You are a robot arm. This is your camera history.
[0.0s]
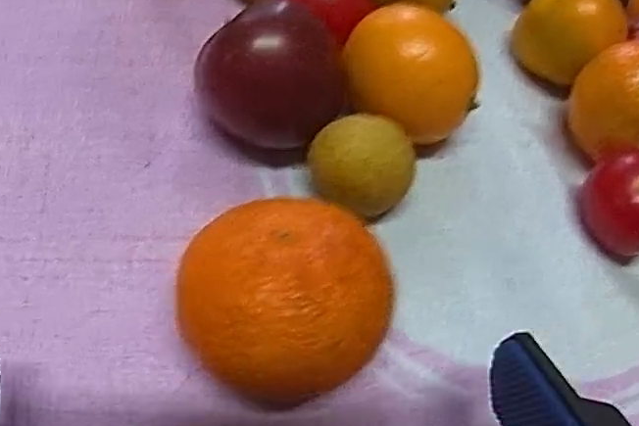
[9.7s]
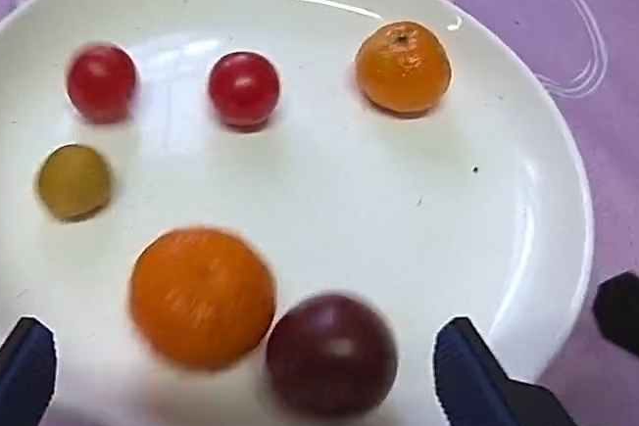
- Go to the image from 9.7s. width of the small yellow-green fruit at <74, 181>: 28 millimetres
